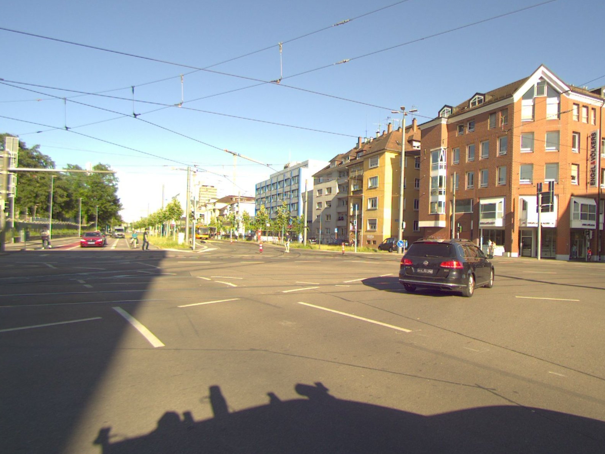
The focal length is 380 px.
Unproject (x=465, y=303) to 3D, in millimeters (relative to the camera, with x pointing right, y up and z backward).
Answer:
(3654, -1650, -8252)

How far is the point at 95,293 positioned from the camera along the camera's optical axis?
27.5ft

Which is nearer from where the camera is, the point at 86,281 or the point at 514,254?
the point at 86,281

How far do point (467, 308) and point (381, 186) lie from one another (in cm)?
5227

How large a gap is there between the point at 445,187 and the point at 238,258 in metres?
36.5

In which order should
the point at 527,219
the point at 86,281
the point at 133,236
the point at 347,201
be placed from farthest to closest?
the point at 347,201
the point at 527,219
the point at 133,236
the point at 86,281

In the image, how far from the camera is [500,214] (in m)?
40.9

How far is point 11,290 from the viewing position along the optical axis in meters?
8.53

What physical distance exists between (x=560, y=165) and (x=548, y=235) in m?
8.61

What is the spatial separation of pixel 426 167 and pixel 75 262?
44674 millimetres

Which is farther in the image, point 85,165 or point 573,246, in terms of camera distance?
point 573,246

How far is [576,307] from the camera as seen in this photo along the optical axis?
7964 millimetres

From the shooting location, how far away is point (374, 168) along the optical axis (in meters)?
60.4

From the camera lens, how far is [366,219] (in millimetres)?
62157

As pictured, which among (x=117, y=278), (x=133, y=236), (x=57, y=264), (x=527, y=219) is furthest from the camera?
(x=527, y=219)

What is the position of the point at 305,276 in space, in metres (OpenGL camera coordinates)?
(0.13, -1.63, -12.89)

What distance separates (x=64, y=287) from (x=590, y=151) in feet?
156

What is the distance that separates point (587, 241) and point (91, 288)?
47.8 m

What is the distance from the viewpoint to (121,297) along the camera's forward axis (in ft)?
26.3

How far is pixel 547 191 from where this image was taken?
35.8 m

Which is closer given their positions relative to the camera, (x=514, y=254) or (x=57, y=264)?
(x=57, y=264)

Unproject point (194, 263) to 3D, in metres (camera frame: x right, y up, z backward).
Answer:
(-4.61, -1.49, -16.46)

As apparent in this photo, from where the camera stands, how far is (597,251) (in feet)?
132
